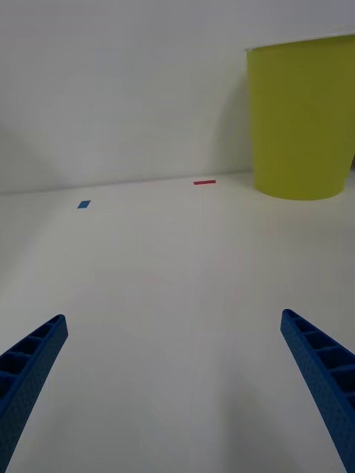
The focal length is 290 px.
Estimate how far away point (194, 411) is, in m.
0.201
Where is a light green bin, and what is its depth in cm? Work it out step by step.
Pixel: (302, 118)
Edge pixels: (301, 41), (301, 199)
Size in pixels = 199 - 41 = 158 px
Physical size ≈ 22.9 cm
Depth = focal length * physical size / size in pixels = 290 * 22.9 / 158 = 42.0 cm
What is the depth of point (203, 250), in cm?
38.3
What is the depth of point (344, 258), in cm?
34.0
